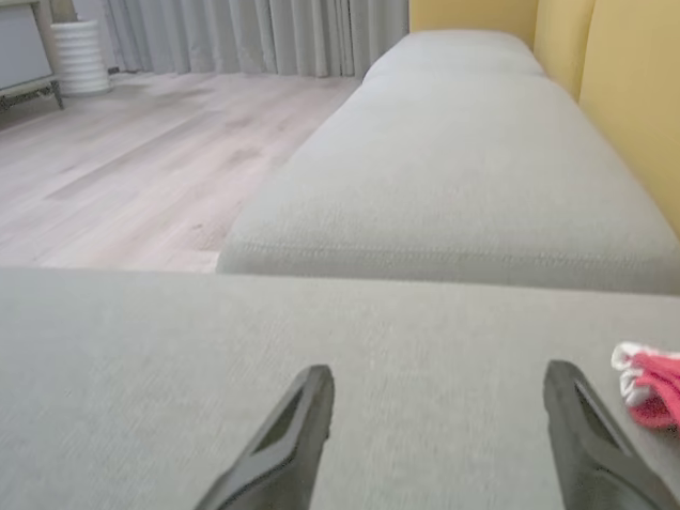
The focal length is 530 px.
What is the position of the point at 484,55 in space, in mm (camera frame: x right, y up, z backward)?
(471, 644, -1760)

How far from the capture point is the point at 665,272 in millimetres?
534

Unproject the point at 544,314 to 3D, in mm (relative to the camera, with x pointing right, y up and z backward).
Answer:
(151, -43, -372)

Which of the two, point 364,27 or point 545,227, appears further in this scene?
point 364,27

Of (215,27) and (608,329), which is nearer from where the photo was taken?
(608,329)

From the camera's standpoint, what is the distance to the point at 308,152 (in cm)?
86.6

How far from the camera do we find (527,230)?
57.2 centimetres

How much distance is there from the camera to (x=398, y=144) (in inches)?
31.91

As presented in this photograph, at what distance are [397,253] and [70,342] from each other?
32.0 cm

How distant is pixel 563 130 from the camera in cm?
88.6

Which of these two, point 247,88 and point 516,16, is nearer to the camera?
point 516,16

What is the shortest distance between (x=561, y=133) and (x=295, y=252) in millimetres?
535

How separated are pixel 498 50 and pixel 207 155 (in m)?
1.13

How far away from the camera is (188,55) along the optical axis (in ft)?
12.93

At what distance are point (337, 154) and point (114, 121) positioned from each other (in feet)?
7.42

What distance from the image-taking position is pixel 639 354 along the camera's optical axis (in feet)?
0.86

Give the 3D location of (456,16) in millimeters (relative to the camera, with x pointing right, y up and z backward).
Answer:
(555, 1119, -2615)

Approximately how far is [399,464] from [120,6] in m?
4.27

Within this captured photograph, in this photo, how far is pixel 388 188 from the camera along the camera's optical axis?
2.186ft

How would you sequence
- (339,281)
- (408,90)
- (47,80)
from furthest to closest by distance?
(47,80) > (408,90) > (339,281)

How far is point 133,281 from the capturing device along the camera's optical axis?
468 mm

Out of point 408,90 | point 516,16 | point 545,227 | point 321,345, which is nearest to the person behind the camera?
point 321,345

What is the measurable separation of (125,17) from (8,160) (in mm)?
2052
